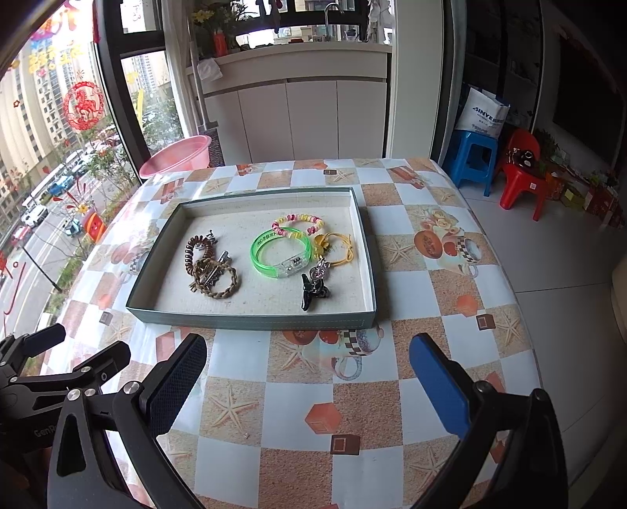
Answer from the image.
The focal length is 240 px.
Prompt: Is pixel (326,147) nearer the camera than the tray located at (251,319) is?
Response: no

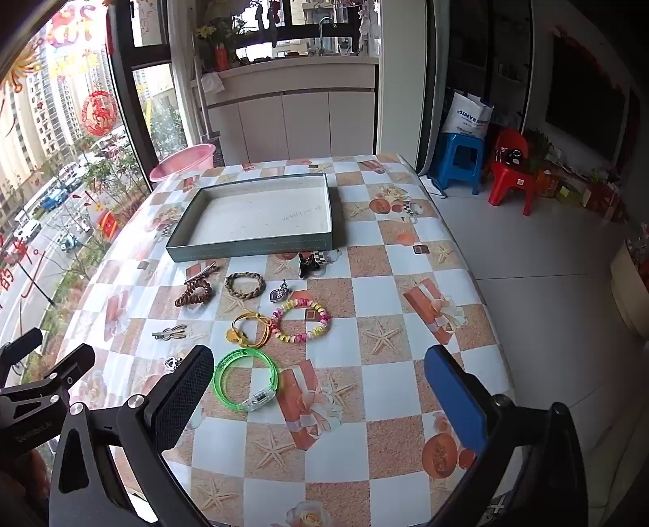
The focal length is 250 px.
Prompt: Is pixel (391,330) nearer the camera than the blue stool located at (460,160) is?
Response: yes

